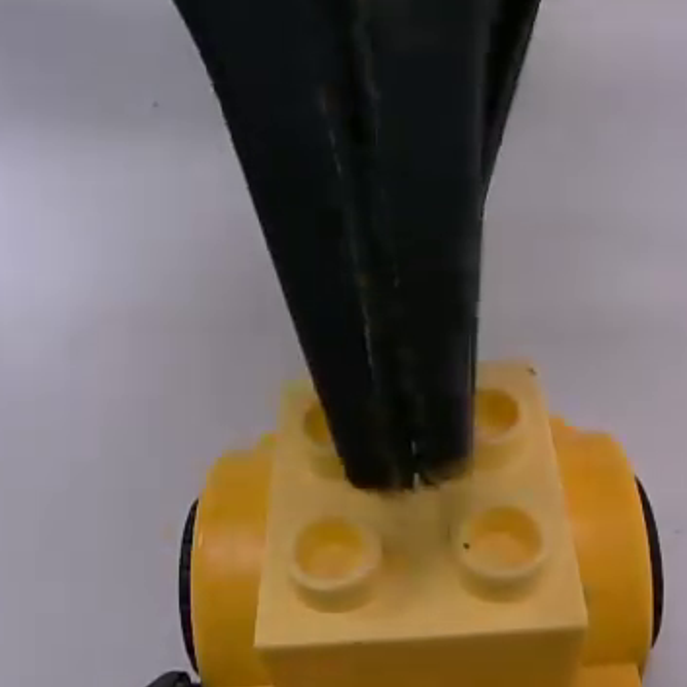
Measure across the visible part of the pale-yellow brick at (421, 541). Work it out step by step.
Physical span ≈ 3.2 cm
Endpoints: (265, 550), (571, 533)
Span in the image = sqrt((571 - 265)^2 + (550 - 533)^2) = 306 px
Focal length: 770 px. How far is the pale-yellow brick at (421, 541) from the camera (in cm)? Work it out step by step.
Distance from the camera = focal length * physical span / span in the image = 770 * 3.2 / 306 = 8.1 cm
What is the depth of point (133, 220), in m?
0.188
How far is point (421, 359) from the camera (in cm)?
6.4
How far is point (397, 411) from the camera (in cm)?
7.0
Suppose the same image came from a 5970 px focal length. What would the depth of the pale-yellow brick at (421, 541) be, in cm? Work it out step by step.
Distance from the camera = focal length * physical span / span in the image = 5970 * 3.2 / 306 = 62.4 cm
